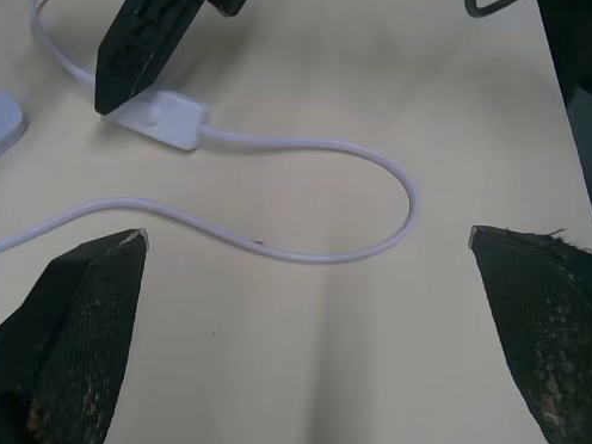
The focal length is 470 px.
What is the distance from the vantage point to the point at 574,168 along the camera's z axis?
27.1 cm

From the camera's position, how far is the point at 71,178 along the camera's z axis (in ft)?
0.719

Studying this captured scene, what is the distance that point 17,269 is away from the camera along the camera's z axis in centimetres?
18.7

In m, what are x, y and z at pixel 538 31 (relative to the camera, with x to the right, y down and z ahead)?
(0.188, -0.148, 0.366)

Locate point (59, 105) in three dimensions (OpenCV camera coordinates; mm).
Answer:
(-130, -64, 248)

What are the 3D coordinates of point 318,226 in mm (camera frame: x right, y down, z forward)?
(10, 2, 221)

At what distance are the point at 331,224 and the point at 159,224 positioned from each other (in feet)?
0.258

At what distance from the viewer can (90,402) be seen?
0.232ft

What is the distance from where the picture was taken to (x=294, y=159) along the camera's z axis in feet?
0.807

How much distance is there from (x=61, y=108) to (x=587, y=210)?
0.286 meters

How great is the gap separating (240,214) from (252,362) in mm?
70

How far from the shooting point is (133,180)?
0.223 m

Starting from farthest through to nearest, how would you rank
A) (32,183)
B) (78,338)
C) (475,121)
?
(475,121)
(32,183)
(78,338)

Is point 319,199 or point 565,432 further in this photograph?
point 319,199

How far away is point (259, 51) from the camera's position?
0.998 feet

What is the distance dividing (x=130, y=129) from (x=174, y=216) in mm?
65

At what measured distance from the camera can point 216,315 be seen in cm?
18.7

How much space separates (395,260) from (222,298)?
0.258 ft

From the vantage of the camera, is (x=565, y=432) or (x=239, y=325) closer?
(x=565, y=432)

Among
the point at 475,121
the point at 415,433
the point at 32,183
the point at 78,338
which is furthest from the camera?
the point at 475,121

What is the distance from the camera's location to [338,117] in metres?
0.272

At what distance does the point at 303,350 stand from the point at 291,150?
0.359 ft

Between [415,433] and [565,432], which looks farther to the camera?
[415,433]
